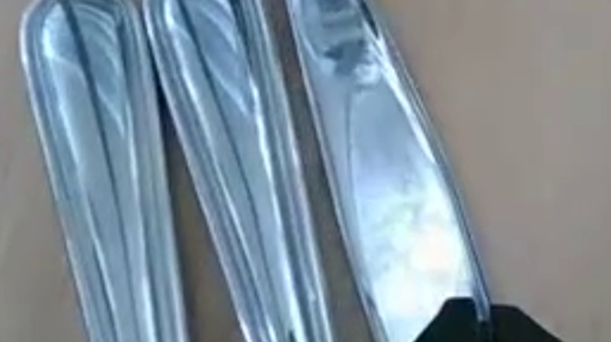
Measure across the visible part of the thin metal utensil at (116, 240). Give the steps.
Physical span ≈ 1.6 cm
Endpoints: (68, 250), (173, 229)
Apparent span = √((173 - 68)² + (250 - 229)²) = 107 px
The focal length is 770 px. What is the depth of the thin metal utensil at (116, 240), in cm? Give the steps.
Depth = focal length × physical span / apparent span = 770 × 1.6 / 107 = 11.5 cm
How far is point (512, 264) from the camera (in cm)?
11.4
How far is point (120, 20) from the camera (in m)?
0.123
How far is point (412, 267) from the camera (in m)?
0.112
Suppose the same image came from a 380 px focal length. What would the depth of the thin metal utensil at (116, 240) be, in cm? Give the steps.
Depth = focal length × physical span / apparent span = 380 × 1.6 / 107 = 5.7 cm
